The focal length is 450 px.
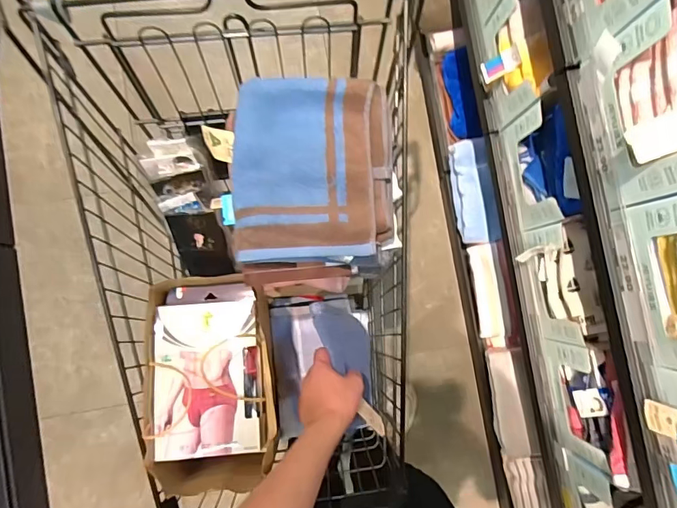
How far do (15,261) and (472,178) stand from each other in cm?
123.5

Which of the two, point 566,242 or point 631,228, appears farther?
point 566,242

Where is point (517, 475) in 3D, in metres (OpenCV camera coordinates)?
(0.409, 0.505, 1.016)

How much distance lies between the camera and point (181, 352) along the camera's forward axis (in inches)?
22.84

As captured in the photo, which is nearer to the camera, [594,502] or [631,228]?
[631,228]

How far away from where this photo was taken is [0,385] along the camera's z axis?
1109 mm

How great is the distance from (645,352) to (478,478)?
856mm

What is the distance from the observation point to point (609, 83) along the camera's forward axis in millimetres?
545

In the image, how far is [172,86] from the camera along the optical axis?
1162 millimetres

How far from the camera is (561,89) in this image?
0.618m

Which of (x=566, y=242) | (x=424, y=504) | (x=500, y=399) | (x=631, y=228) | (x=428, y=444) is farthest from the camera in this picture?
(x=428, y=444)

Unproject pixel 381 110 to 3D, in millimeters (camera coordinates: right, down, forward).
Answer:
(51, -167, 520)

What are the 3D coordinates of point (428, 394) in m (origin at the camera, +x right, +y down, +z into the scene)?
(0.258, 0.405, 1.279)

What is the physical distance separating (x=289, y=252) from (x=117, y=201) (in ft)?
0.980

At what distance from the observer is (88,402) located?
49.77 inches

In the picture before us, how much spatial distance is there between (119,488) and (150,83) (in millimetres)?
1119

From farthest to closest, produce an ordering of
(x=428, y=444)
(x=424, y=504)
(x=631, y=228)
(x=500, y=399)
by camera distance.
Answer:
(x=428, y=444), (x=500, y=399), (x=424, y=504), (x=631, y=228)

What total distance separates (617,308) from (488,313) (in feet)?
1.582

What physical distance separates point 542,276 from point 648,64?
0.384 meters

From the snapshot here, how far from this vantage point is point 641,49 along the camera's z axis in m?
0.492

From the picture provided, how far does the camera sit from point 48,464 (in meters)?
1.209

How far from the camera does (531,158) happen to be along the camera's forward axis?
80.8 cm

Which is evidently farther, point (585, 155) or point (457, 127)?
point (457, 127)
